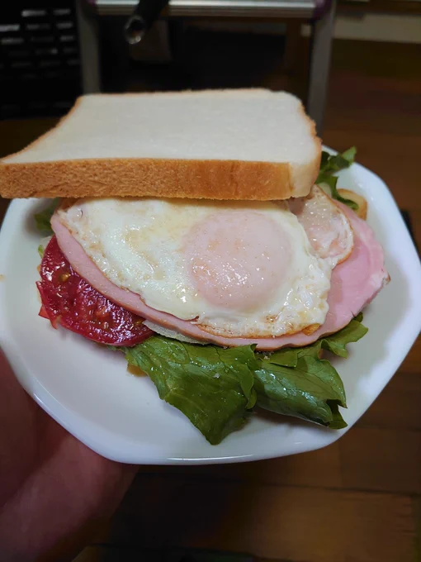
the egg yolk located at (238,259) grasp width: 0.039m
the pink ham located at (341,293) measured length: 0.117m
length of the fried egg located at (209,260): 0.104m
